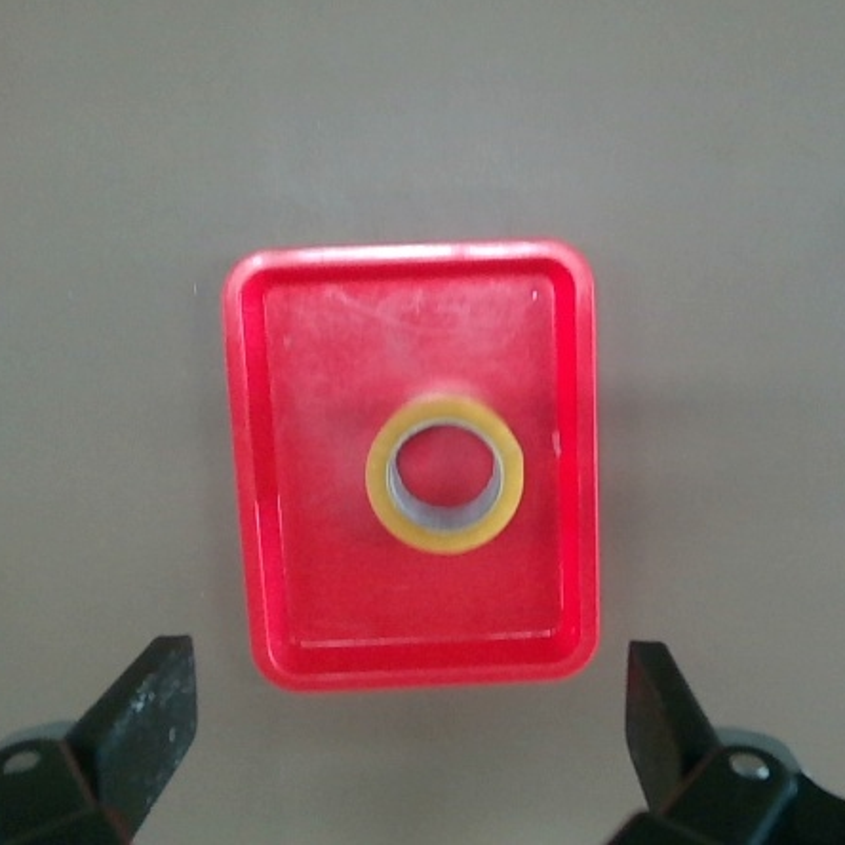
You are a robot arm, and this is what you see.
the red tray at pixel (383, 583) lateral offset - left by 5.2 cm
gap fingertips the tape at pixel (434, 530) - 37.2 cm
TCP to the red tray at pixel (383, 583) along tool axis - 40.5 cm
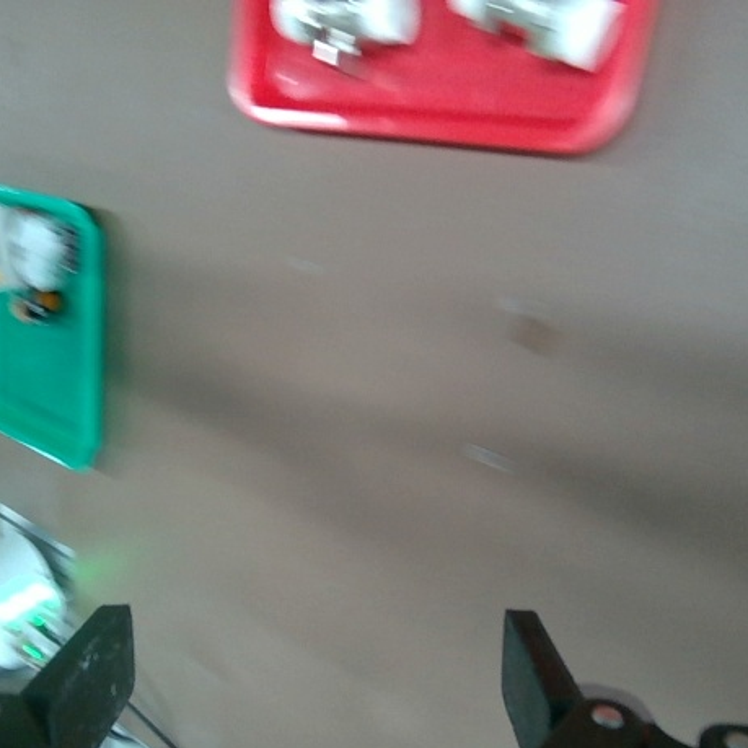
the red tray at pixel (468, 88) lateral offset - right by 9.3 cm
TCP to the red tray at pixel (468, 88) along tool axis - 34.7 cm
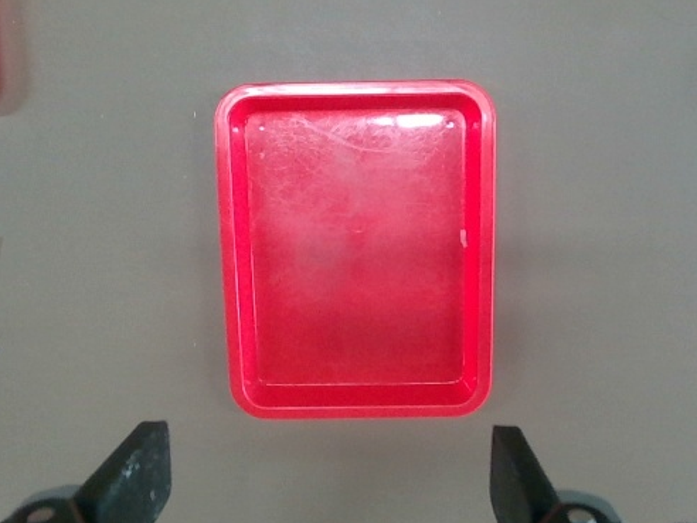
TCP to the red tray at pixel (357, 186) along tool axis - 40.0 cm
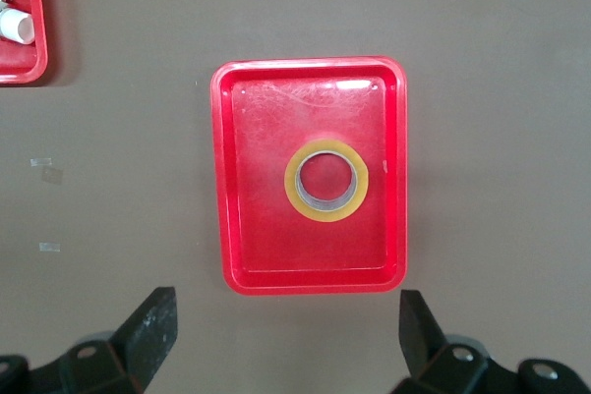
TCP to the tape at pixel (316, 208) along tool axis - 35.1 cm
